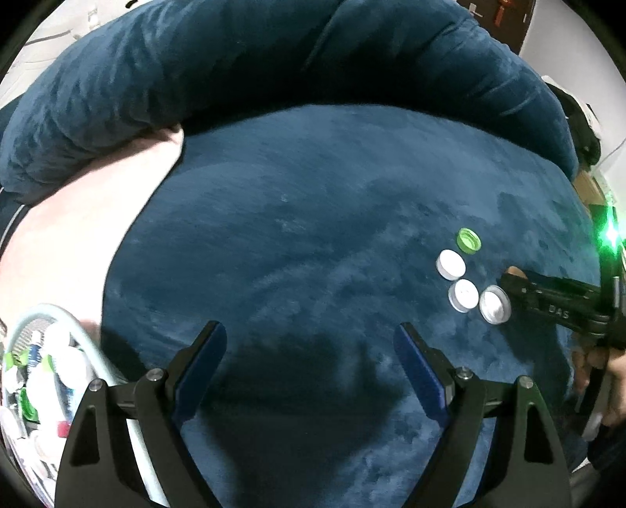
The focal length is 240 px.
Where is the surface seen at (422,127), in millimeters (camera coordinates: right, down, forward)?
(205, -248, 363)

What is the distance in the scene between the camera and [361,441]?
0.145 m

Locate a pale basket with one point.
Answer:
(59, 317)

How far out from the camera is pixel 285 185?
0.272 metres

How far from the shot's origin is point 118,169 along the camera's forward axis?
0.297m

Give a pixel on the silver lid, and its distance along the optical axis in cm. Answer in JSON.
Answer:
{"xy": [495, 304], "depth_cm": 19.2}

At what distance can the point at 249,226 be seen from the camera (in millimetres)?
237

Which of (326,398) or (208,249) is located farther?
(208,249)

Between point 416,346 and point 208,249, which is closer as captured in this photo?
point 416,346

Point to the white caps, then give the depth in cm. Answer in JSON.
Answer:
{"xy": [450, 264], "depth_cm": 21.1}

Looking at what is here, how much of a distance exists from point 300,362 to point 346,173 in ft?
0.739

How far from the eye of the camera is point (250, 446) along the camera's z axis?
0.140 meters

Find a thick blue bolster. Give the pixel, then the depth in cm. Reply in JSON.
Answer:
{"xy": [273, 66], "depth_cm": 26.9}

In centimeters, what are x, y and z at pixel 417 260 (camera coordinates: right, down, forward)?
(10.3, 0.0, 22.1)

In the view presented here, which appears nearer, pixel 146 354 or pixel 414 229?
pixel 146 354

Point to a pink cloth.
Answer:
(77, 219)

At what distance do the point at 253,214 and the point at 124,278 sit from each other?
0.522 ft

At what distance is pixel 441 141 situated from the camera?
1.135 feet

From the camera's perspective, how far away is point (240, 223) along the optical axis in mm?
239

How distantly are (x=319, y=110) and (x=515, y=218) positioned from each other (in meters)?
0.372

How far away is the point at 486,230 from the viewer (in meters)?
0.252

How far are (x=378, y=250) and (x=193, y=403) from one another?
200 millimetres

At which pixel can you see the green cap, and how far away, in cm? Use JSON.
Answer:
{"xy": [468, 239], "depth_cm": 23.0}
